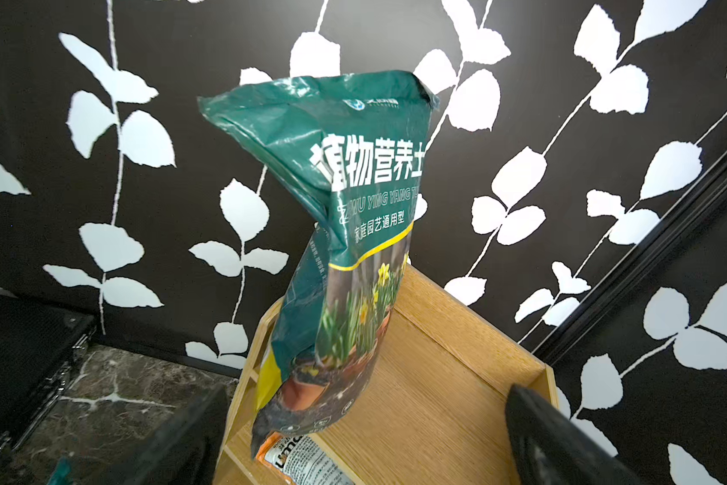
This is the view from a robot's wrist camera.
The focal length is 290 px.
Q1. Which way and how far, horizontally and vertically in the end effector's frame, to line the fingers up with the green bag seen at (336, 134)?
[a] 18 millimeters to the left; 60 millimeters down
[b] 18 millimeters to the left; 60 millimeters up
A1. b

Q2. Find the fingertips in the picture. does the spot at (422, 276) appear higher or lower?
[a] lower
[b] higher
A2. b

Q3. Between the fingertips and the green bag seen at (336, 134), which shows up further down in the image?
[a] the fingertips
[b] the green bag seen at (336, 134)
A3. a

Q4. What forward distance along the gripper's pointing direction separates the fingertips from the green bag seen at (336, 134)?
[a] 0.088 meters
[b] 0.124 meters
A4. b

